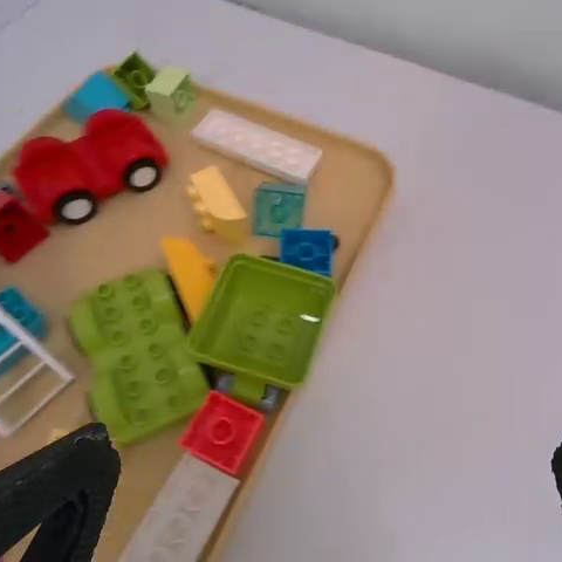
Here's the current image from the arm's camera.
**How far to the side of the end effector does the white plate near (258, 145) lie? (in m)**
Around 0.056 m to the left.

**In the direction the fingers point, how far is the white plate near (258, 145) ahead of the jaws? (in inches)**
Around 11.3 in to go.

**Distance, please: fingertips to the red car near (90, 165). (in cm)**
The gap is 30.1 cm.

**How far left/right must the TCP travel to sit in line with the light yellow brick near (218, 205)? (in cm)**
Just about 7.3 cm to the left.

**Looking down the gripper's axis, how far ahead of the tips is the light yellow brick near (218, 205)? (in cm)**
Approx. 21.5 cm.

